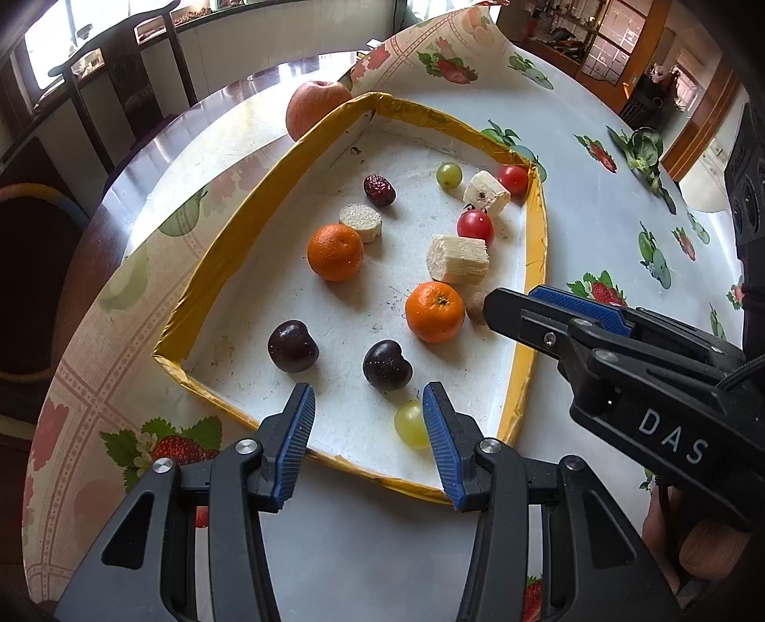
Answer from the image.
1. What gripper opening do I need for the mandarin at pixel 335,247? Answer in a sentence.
The mandarin at pixel 335,247 is roughly 34mm across.
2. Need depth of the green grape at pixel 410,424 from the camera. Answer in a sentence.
The range from the camera to the green grape at pixel 410,424 is 143mm.
